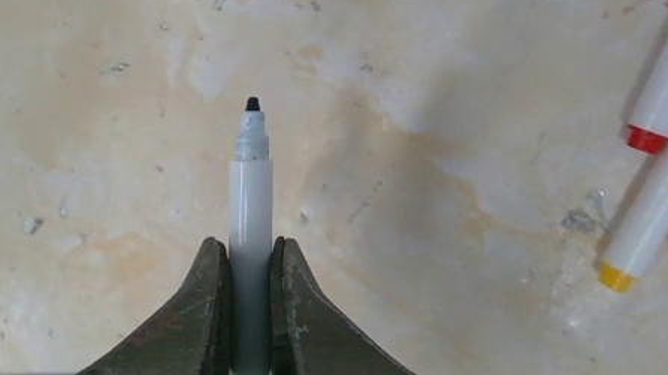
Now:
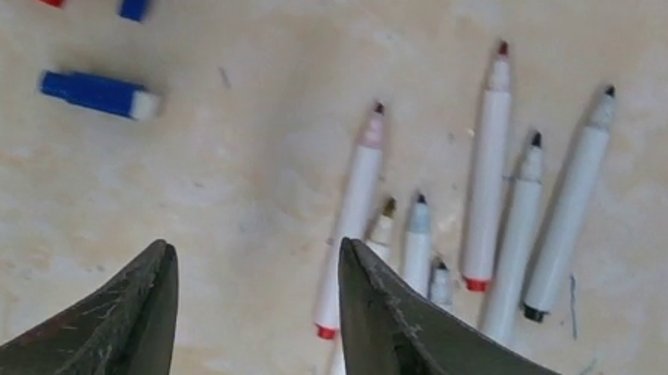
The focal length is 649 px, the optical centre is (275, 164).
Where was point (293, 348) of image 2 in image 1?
[571, 163]
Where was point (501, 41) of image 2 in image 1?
out of view
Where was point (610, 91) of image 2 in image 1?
out of view
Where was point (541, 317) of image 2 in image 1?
out of view
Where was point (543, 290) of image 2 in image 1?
out of view
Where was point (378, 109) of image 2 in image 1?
out of view
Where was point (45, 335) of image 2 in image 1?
on the gripper
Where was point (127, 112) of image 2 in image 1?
out of view
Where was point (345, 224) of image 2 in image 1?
out of view
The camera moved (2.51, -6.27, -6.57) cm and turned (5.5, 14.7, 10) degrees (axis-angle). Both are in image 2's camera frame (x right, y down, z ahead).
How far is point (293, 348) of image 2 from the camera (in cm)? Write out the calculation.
Same point in image 1: (571, 163)
Lens distortion: small
Without the rotation = (571, 163) rotated by (-5.5, -14.7, -10) degrees = (389, 189)
Parallax in y = 189 - 348 = -159 px
Pixels from centre = 189 - 164 = 25 px
Depth = (focal length * move down - pixels from centre * move ahead) / parallax = (649 * (-6.27) - 25 * (-6.57)) / (-159) = (-4069.23 - (-164.25)) / (-159) = -3904.98 / (-159) = 24.6 cm
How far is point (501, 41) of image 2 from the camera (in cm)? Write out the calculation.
Same point in image 1: out of view, so can't triangulate
Estimated depth: about 22.7 cm
